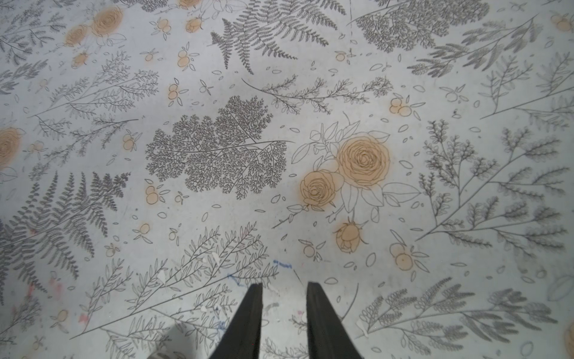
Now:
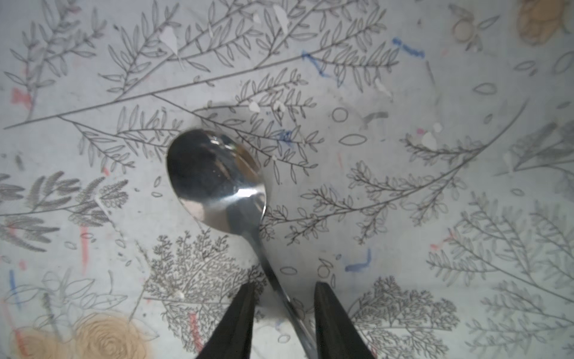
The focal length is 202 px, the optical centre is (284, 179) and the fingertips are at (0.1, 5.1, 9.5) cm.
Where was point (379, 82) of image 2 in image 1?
[270, 285]
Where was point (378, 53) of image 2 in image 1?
[267, 269]
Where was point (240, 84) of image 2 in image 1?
[196, 296]
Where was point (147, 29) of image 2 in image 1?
[152, 273]
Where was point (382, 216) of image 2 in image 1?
out of view
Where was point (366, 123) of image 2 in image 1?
[267, 311]
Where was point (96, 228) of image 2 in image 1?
out of view
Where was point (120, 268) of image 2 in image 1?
out of view
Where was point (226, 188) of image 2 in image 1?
out of view
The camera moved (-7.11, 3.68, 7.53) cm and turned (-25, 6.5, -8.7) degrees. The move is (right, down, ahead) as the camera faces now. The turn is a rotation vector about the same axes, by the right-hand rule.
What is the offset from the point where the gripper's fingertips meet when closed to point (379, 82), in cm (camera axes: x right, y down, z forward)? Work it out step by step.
In image 1: (270, 285)
Lens distortion: small
Corrected for the turn = (270, 285) rotated by (25, -6.5, 8.7) degrees = (241, 185)
Parallax in x = 241 - 379 = -138 px
Pixels from centre = 241 - 284 = -43 px
Depth = (focal length * move right - pixels from centre * move ahead) / parallax = (202 * (-7.11) - (-43) * 7.53) / (-138) = (-1436.22 - (-323.79)) / (-138) = -1112.43 / (-138) = 8.1 cm
Right of the camera: about 3.8 cm
Down from the camera: about -3.7 cm
Offset = (right, down, depth) - fingertips = (3.8, -3.7, 8.1) - (0.1, 5.1, 9.5) = (3.7, -8.8, -1.4) cm
Between the fingers? no
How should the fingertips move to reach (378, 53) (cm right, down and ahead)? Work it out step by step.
In image 1: (267, 269)
Lens distortion: small
Corrected for the turn = (267, 269) rotated by (25, -6.5, 8.7) degrees = (240, 171)
Parallax in x = 240 - 378 = -138 px
Pixels from centre = 240 - 284 = -44 px
Depth = (focal length * move right - pixels from centre * move ahead) / parallax = (202 * (-7.11) - (-44) * 7.53) / (-138) = (-1436.22 - (-331.32)) / (-138) = -1104.9 / (-138) = 8.0 cm
Right of the camera: about 3.8 cm
Down from the camera: about -4.7 cm
Offset = (right, down, depth) - fingertips = (3.8, -4.7, 8.0) - (0.1, 5.1, 9.5) = (3.7, -9.8, -1.5) cm
Between the fingers? no
